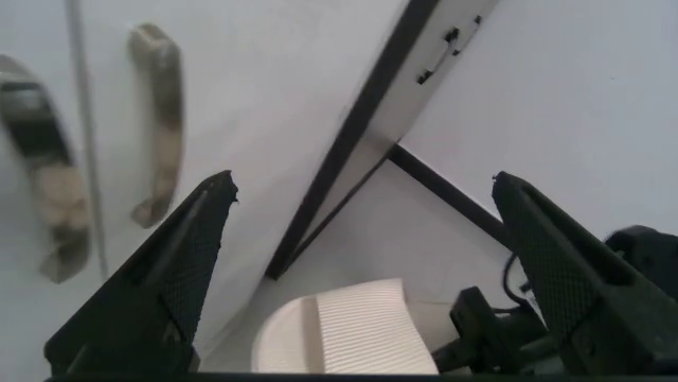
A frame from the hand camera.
depth at point (503,133)	1.097 m
point (656,159) depth	0.866 m
point (476,82) range from camera	1.044 m
distance camera to point (594,149)	0.976 m
point (480,176) depth estimate	1.185 m
viewer distance to point (114,257)	0.197 m
measured distance point (656,159) to point (503,133)	0.382 m
